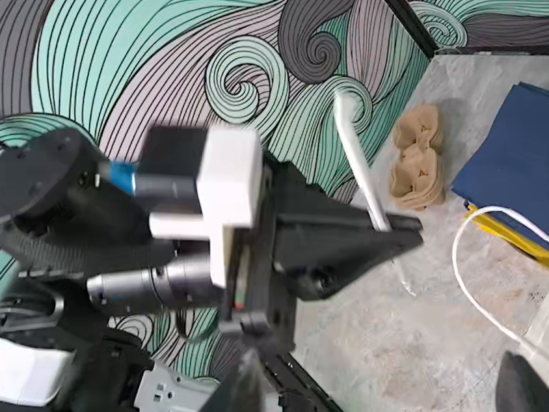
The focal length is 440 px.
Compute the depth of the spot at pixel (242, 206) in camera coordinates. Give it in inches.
About 8 in from the camera.
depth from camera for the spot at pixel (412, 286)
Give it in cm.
It's about 76 cm away.
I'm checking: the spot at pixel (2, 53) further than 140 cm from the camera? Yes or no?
no
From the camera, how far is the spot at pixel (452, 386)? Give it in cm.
It's about 64 cm away.
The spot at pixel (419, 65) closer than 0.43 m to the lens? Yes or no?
no
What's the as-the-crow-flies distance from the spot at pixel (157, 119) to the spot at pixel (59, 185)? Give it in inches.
The distance is about 23 in.
